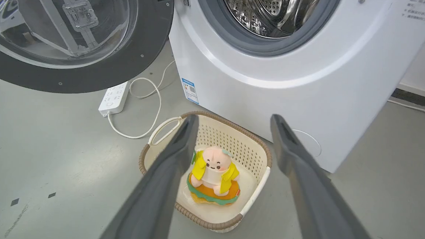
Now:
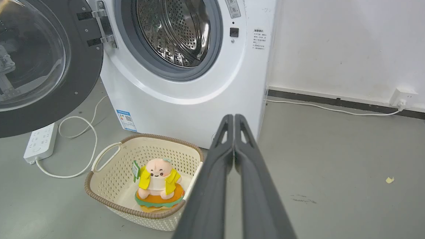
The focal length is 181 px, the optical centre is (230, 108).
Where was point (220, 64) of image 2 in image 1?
[326, 37]
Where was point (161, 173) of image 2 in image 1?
[218, 166]
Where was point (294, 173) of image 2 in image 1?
[386, 205]
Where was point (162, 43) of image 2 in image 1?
[238, 5]
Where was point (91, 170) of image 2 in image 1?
[148, 143]
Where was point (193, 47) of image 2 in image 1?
[276, 13]
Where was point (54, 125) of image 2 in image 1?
[127, 82]
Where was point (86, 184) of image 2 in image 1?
[141, 158]
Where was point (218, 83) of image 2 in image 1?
[313, 66]
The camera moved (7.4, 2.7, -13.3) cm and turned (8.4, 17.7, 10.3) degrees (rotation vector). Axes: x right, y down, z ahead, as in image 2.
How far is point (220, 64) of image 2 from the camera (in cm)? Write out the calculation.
In image 1: (326, 37)
Lens distortion: small
Without the rotation = (326, 37) rotated by (-8.4, -17.7, -10.3) degrees = (251, 62)
Parallax in x = 251 - 220 = 31 px
Pixels from centre = 251 - 230 = 21 px
Depth = (focal length × move right - pixels from centre × move ahead) / parallax = (181 × 7.4 - 21 × (-13.3)) / 31 = (1339.4 - (-279.3)) / 31 = 1618.7 / 31 = 52.2 cm
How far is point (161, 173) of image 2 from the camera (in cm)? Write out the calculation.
In image 1: (218, 166)
Lens distortion: small
Without the rotation = (218, 166) rotated by (-8.4, -17.7, -10.3) degrees = (171, 209)
Parallax in y = 209 - 173 = 36 px
Pixels from centre = 209 - 108 = 101 px
Depth = (focal length × move down - pixels from centre × move ahead) / parallax = (181 × 2.7 - 101 × (-13.3)) / 36 = (488.7 - (-1343.3)) / 36 = 1832 / 36 = 50.9 cm
